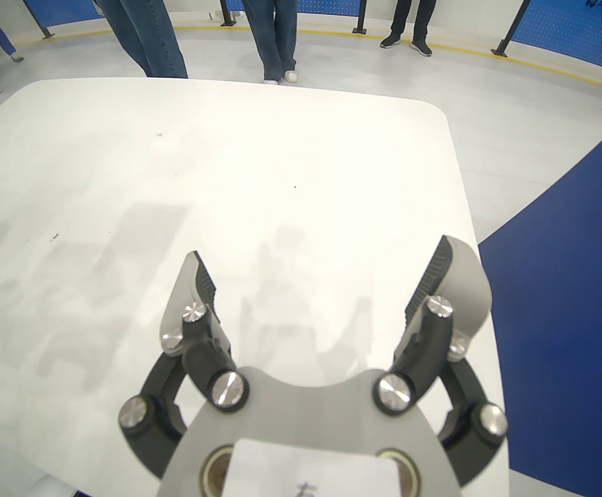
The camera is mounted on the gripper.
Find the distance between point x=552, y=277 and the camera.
Looks like 0.276m.

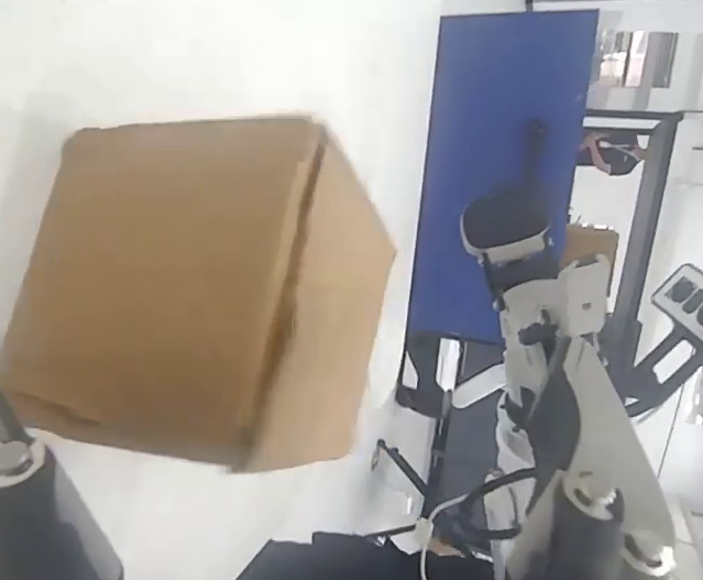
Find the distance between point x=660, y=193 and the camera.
Looks like 1.661m.

